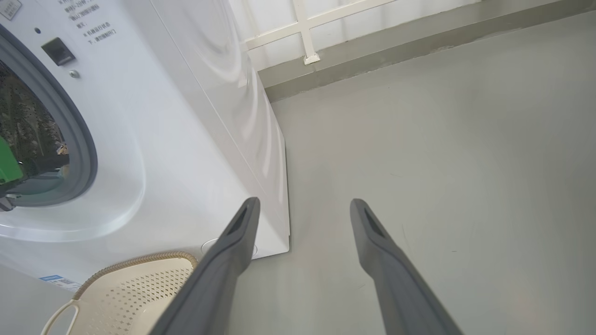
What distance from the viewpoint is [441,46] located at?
0.881m

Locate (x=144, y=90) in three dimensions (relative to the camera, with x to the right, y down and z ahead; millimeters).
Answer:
(-150, -75, 223)

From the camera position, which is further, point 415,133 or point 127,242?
point 415,133

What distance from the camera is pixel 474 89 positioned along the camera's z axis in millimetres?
678

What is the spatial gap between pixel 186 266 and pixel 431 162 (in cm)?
56.7

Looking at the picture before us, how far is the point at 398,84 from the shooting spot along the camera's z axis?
0.820 m

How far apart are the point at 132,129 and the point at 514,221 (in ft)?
1.977

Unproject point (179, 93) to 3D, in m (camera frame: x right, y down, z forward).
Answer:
(-0.119, -0.074, 0.230)

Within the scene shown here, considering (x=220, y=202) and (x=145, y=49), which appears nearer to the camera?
(x=145, y=49)

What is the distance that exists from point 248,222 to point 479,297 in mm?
424

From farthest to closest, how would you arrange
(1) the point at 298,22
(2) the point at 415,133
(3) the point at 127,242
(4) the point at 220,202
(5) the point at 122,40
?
(1) the point at 298,22, (2) the point at 415,133, (3) the point at 127,242, (4) the point at 220,202, (5) the point at 122,40

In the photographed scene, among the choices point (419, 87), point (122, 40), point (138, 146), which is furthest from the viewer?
point (419, 87)

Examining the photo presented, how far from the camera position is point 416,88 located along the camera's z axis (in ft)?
2.522

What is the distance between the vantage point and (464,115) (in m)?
0.614

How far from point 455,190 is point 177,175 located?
0.515 m

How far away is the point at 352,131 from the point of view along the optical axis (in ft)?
2.318

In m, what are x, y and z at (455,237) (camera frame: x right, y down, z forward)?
(0.283, 0.126, 0.410)

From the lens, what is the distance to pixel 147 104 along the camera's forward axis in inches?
9.20

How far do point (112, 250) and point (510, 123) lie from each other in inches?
35.77

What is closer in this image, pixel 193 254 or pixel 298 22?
pixel 193 254

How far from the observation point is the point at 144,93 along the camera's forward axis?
226mm

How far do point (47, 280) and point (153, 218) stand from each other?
1.302 ft

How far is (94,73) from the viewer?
0.219 meters
